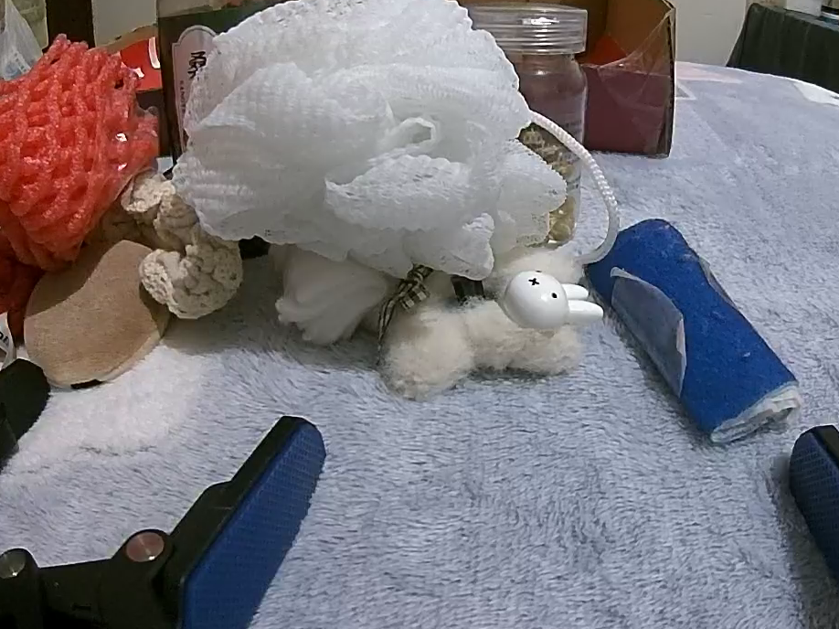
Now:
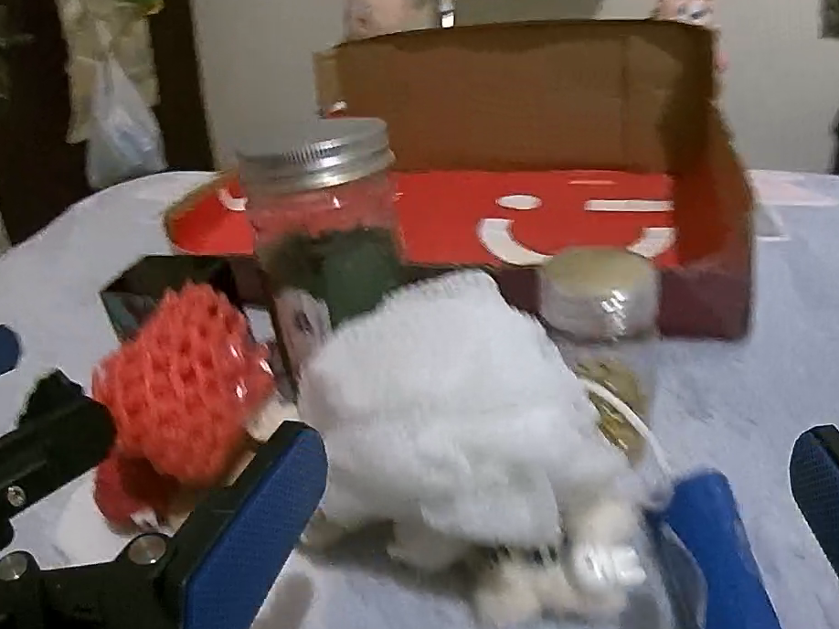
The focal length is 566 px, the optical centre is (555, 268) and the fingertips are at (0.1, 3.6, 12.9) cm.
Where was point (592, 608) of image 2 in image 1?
[539, 348]
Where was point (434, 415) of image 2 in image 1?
[352, 54]
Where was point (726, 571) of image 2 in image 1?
[699, 301]
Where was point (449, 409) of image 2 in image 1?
[370, 48]
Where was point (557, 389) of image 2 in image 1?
[491, 61]
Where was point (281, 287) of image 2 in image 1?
[179, 34]
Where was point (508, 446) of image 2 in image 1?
[438, 98]
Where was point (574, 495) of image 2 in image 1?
[505, 213]
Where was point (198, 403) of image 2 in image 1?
[72, 139]
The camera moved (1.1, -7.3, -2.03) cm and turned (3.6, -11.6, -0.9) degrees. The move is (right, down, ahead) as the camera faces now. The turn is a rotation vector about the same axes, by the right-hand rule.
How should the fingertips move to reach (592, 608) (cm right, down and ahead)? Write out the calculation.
Same point in image 1: (539, 348)
Lens distortion: too large to triangulate
Estimated depth: about 14.6 cm
Right of the camera: about 1.1 cm
Down from the camera: about 10.1 cm
Offset = (right, down, depth) - fingertips = (1.1, 10.1, 14.6) - (0.1, 3.6, 12.9) = (1.0, 6.5, 1.7) cm
Is that point where the fingertips would close? no
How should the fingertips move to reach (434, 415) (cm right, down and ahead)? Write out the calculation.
Same point in image 1: (352, 54)
Lens distortion: noticeable, but triangulation still works here
Corrected for the turn = (352, 54) rotated by (-3.6, 11.6, 0.9) degrees = (480, 101)
Parallax in y = 101 - 415 = -314 px
Pixels from centre = 101 - 268 = -167 px
Depth = (focal length * move down - pixels from centre * move ahead) / parallax = (566 * (-7.3) - (-167) * (-2.03)) / (-314) = (-4131.8 - 339.01) / (-314) = -4470.81 / (-314) = 14.2 cm
Right of the camera: about -3.2 cm
Down from the camera: about 3.9 cm
Offset = (right, down, depth) - fingertips = (-3.2, 3.9, 14.2) - (0.1, 3.6, 12.9) = (-3.3, 0.3, 1.3) cm
Is that point where the fingertips would close? maybe
